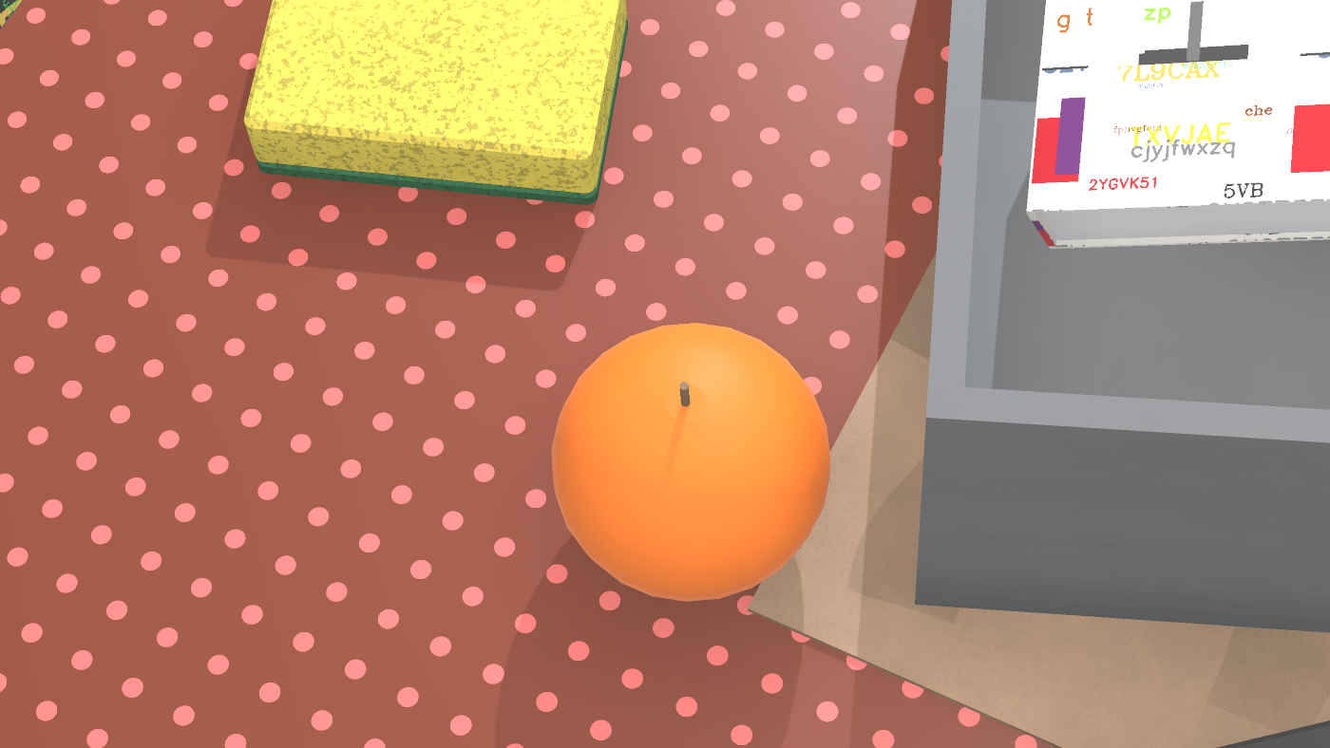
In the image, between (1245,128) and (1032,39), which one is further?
(1032,39)

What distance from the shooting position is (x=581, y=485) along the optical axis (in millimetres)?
844

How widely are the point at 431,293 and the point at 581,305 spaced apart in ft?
0.154

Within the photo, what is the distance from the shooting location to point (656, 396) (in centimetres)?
83.8

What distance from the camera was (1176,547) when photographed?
83.2cm

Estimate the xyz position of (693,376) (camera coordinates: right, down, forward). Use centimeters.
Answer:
(0.8, 0.1, 84.0)

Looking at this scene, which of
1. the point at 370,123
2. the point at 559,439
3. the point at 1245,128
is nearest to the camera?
the point at 1245,128

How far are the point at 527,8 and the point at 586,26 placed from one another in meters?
0.020

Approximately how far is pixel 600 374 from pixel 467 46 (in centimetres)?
14.7

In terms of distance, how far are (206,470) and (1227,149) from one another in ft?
1.053

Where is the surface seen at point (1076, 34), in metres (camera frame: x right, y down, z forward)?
(0.113, -0.093, 0.833)

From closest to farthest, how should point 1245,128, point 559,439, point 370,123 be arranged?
point 1245,128 < point 559,439 < point 370,123

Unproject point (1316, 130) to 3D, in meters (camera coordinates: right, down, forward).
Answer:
(0.170, -0.064, 0.796)

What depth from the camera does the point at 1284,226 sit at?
2.664ft

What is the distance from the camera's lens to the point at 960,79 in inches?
32.48

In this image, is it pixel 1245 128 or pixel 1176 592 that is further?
pixel 1176 592

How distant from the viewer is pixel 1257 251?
930 millimetres

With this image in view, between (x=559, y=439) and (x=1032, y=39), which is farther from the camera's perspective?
(x=1032, y=39)

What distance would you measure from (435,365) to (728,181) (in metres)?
0.110

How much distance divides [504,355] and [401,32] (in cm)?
10.9

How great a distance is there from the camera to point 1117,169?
32.04 inches

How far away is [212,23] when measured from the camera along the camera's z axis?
994 mm

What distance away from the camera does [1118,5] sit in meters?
0.831
